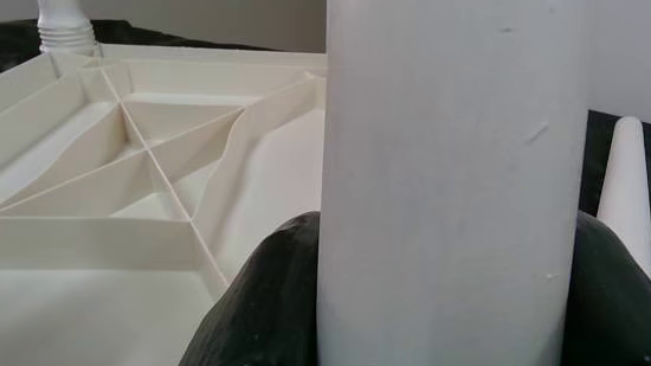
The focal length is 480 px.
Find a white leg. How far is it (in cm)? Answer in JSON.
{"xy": [456, 107], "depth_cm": 5.6}
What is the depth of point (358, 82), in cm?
6.0
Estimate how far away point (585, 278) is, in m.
0.064
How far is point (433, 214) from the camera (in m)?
0.057
